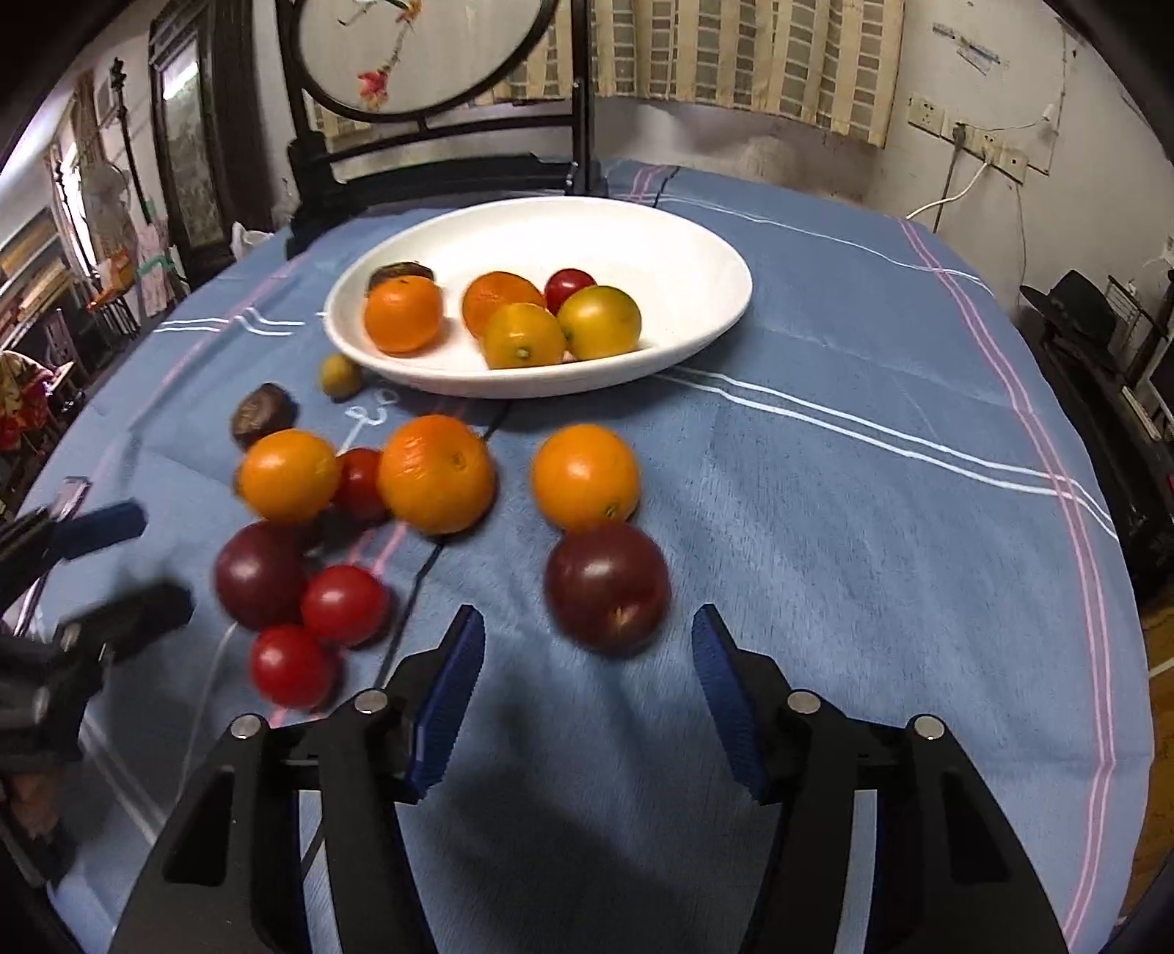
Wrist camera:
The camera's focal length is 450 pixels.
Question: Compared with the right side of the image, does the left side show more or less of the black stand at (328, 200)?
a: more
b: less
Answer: a

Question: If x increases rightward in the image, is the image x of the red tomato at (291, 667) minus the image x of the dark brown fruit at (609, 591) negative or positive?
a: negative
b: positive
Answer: a

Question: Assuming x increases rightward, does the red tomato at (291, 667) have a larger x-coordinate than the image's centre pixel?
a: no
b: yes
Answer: a

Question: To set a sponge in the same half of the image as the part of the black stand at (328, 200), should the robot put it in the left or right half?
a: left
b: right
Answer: a

